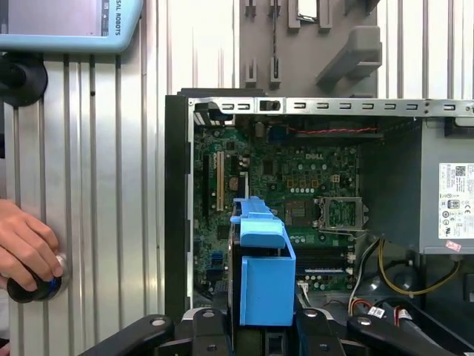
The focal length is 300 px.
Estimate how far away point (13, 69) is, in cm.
41.9
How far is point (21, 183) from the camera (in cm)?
45.5
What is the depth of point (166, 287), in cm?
28.1
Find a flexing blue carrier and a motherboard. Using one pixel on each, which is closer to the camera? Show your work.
Flexing blue carrier: at (267, 285), depth ≈ 11.2 cm
Motherboard: at (305, 179), depth ≈ 43.7 cm
Compare the depths: 11.2 < 43.7
Answer: flexing blue carrier
